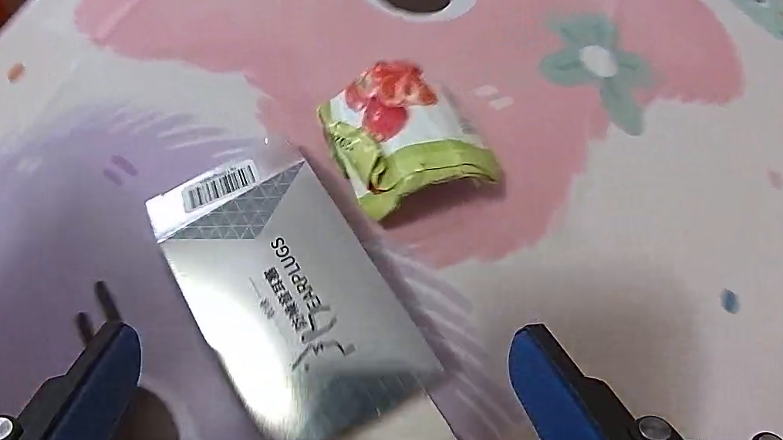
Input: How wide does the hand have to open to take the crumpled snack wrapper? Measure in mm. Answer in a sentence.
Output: The physical width of the crumpled snack wrapper comes out to 51mm.
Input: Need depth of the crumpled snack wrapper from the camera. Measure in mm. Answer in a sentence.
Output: The distance from the camera to the crumpled snack wrapper is 165mm.
